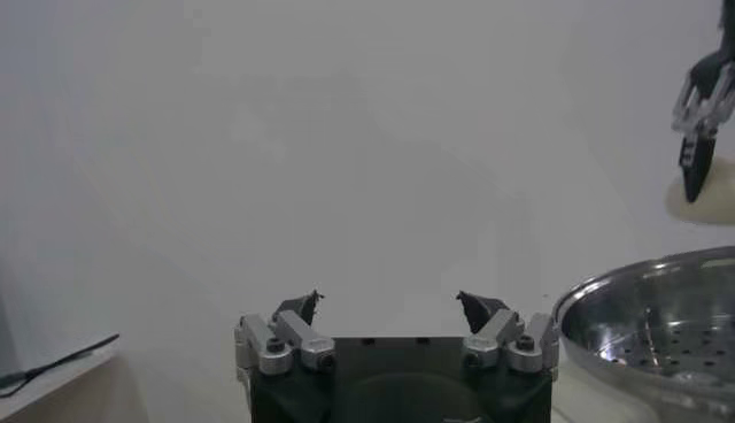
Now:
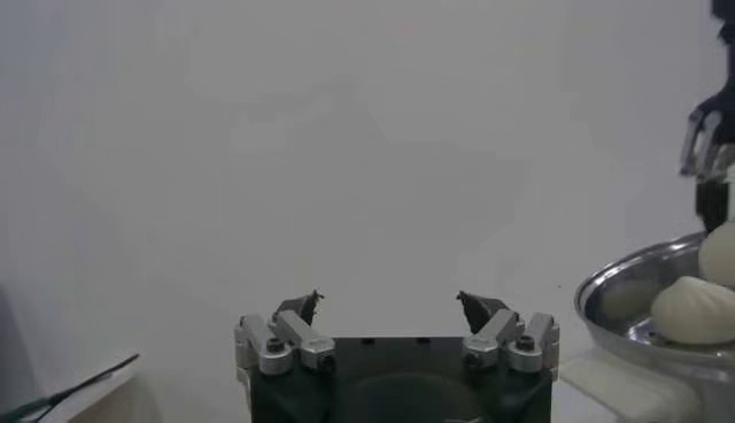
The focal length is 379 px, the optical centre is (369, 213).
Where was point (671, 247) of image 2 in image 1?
[652, 266]
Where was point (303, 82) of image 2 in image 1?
[302, 73]
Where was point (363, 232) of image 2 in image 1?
[352, 228]
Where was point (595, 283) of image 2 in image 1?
[574, 297]
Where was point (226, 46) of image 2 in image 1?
[226, 31]
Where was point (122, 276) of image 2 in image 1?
[108, 256]
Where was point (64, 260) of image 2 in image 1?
[51, 236]
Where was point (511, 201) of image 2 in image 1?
[503, 207]
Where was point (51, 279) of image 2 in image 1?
[36, 254]
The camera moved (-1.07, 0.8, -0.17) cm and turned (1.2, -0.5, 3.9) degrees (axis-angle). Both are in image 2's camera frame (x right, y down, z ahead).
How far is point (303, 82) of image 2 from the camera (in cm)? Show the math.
Same point in image 1: (302, 73)
Lens distortion: small
Without the rotation = (302, 73) rotated by (-1.2, 0.5, -3.9) degrees = (297, 87)
Disparity in x = 297 − 303 = -6 px, too small to triangulate
Estimated depth ≈ 63.2 cm
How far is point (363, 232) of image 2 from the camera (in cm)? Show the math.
Same point in image 1: (352, 228)
Lens distortion: small
Without the rotation = (352, 228) rotated by (-1.2, 0.5, -3.9) degrees = (357, 237)
Disparity in x = 357 − 363 = -6 px, too small to triangulate
Estimated depth ≈ 66.1 cm
